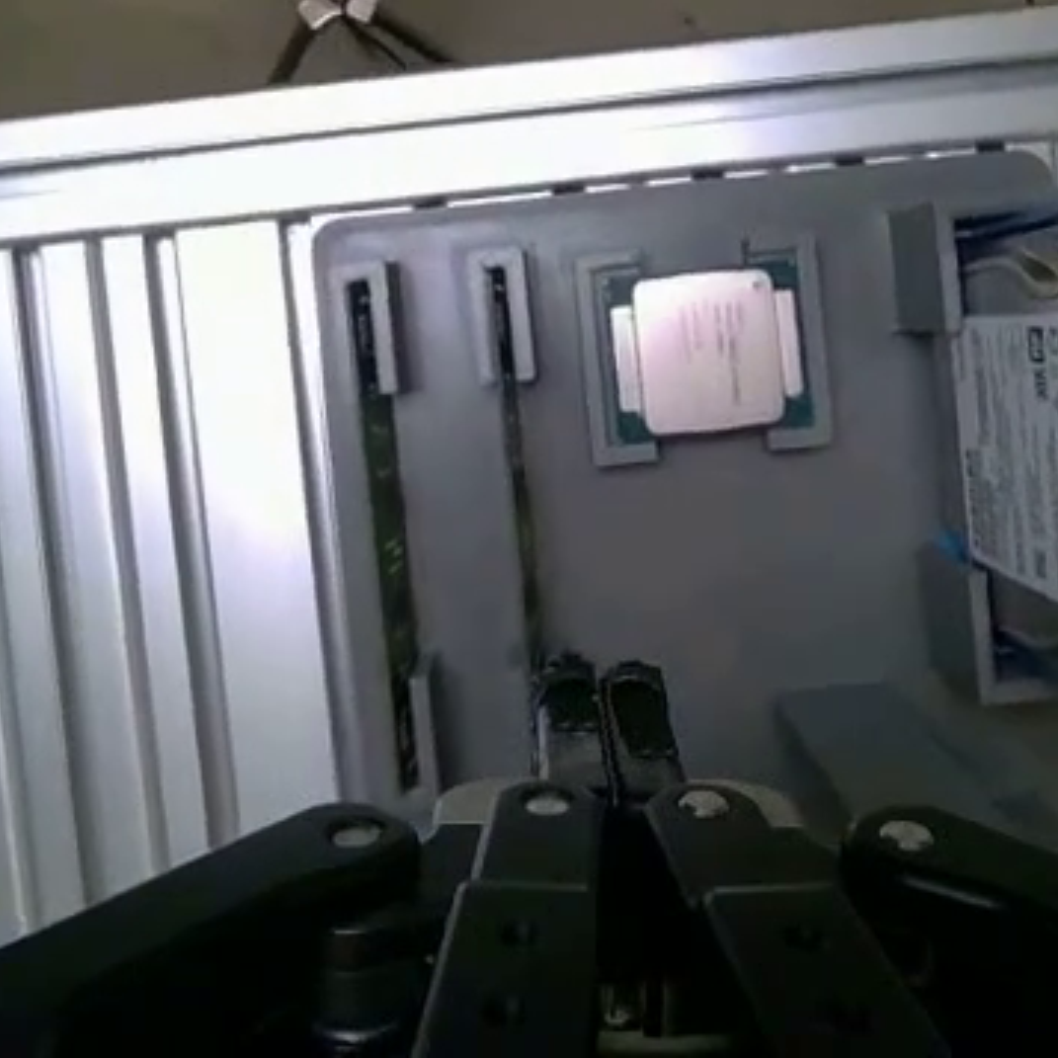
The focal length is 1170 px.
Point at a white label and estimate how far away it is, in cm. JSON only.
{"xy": [1023, 413], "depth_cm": 25.7}
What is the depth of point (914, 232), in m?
0.301
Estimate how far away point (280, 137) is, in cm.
33.3
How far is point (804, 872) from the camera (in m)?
0.095
